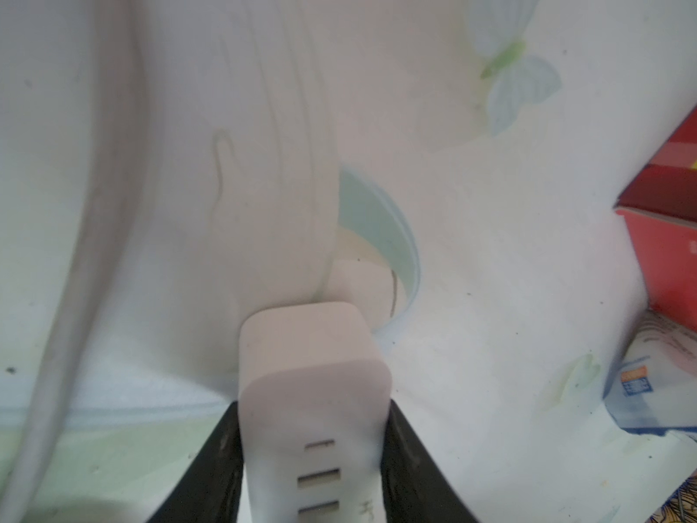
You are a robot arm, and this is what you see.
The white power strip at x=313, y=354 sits 3.5 centimeters from the gripper's fingertips.
